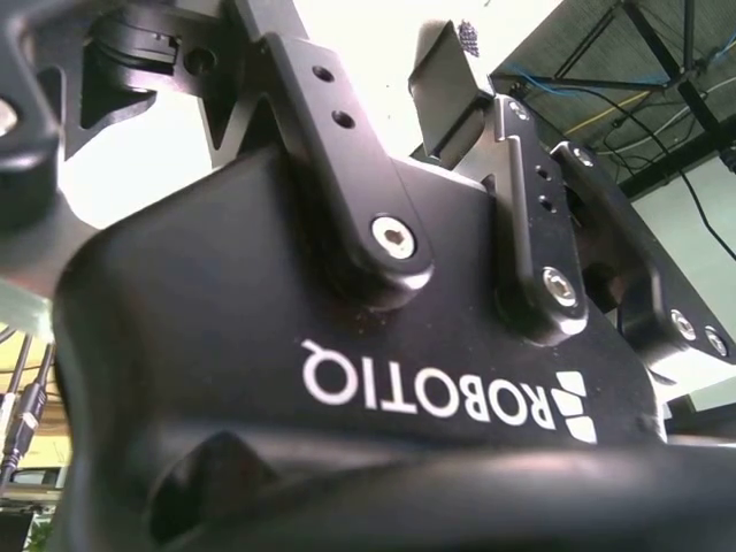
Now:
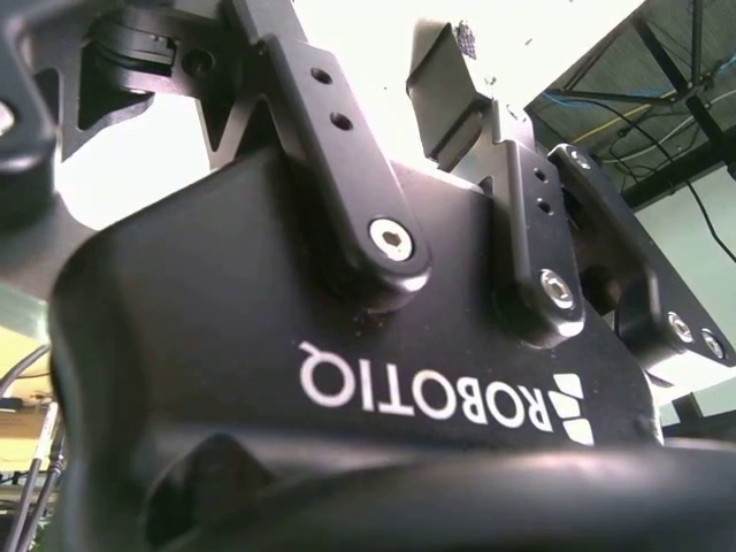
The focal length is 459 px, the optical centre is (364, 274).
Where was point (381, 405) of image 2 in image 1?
moved
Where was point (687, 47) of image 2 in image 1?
[680, 33]
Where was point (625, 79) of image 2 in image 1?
[618, 68]
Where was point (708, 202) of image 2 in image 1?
[704, 195]
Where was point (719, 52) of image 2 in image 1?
[714, 39]
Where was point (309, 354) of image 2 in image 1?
moved
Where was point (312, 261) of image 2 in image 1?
moved
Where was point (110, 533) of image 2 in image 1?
on the gripper
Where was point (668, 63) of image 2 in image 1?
[662, 50]
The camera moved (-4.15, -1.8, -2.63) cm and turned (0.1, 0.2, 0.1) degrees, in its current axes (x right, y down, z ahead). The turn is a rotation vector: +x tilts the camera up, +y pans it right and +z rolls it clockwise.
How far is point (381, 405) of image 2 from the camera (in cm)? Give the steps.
Same point in image 1: it moved, so can't triangulate
Depth by eye ≈ 6.8 cm
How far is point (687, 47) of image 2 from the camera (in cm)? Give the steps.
Same point in image 1: (680, 33)
Lens distortion: small
Without the rotation = (680, 33) rotated by (-0.1, -0.2, -0.1) degrees = (677, 34)
Shift in y = 34 - 47 = -13 px
Pixels from centre = 34 - 274 = -240 px
Depth = (focal length × move down - pixels from centre × move ahead) / shift = (459 × (-1.8) - (-240) × (-2.63)) / (-13) = (-826.2 - 631.2) / (-13) = -1457.4 / (-13) = 112.1 cm
